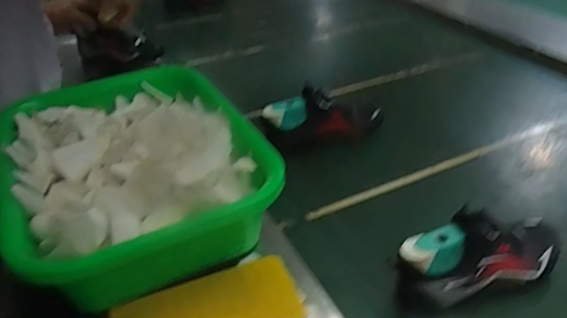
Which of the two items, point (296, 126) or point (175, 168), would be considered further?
point (296, 126)

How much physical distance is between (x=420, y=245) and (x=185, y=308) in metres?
0.27

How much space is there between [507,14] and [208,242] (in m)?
1.77

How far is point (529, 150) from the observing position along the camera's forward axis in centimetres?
78.5

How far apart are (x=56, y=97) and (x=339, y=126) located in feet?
1.48

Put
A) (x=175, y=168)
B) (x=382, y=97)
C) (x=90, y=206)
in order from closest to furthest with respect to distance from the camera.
(x=90, y=206) < (x=175, y=168) < (x=382, y=97)

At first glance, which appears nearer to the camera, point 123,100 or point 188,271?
point 188,271

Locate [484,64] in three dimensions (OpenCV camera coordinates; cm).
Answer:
(45.8, -21.6, 104.2)

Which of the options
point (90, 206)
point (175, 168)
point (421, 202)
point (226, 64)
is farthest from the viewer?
point (226, 64)

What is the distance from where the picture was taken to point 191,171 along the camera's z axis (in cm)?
53.5

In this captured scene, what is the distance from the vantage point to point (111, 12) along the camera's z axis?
106.2 cm

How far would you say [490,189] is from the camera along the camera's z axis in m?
0.70

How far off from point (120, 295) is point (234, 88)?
863mm

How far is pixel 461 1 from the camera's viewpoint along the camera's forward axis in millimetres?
1768

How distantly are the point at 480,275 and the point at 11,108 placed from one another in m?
0.67

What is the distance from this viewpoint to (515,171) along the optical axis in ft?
2.42

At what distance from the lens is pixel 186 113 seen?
0.66m

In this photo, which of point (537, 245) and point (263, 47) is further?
point (263, 47)

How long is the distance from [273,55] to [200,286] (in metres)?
0.91

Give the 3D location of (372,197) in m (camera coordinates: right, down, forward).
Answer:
(0.138, 0.060, 0.714)

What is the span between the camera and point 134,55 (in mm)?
1110

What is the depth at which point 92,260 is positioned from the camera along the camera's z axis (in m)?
0.43

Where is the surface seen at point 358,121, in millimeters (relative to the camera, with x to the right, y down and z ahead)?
(135, -67, 827)
